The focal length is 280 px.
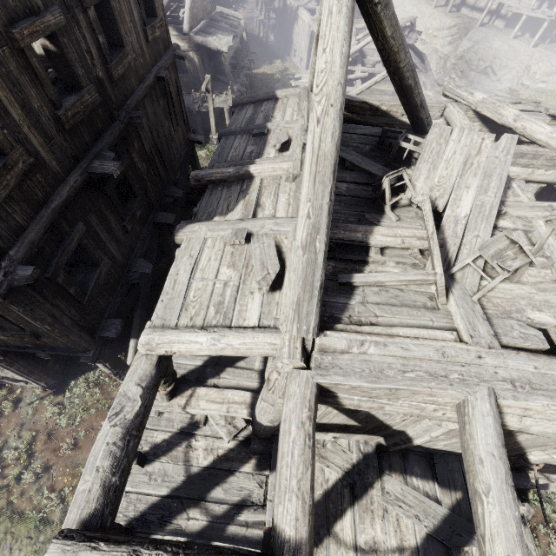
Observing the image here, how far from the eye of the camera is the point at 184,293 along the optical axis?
14.9 ft

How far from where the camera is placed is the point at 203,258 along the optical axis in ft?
16.5

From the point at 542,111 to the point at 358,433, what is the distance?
1145 centimetres

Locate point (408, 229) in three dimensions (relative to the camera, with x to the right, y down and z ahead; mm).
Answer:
(2300, -848, 4891)

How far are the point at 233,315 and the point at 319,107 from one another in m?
3.13

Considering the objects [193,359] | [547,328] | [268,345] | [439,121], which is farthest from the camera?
[439,121]

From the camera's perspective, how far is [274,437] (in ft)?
18.5

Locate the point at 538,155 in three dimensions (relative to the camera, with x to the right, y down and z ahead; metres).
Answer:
(6.79, -3.21, 7.25)

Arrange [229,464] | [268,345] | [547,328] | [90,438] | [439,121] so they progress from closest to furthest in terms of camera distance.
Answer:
[268,345]
[547,328]
[229,464]
[90,438]
[439,121]

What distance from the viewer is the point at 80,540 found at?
107 inches

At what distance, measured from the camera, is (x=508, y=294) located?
14.9 feet

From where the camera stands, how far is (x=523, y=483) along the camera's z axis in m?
5.43

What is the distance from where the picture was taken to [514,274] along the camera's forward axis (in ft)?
15.6

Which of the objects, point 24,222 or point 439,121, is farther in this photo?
point 439,121

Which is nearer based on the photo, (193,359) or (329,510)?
(329,510)

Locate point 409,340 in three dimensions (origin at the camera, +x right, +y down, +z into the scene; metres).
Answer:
(1.77, 0.83, 3.73)

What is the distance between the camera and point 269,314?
4.14 metres

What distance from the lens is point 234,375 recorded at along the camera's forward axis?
636 centimetres

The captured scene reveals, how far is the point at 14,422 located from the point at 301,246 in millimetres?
9895

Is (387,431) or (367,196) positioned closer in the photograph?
(387,431)

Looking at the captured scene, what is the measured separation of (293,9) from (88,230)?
141ft

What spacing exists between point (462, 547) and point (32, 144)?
32.4 feet

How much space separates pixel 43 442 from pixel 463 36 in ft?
172
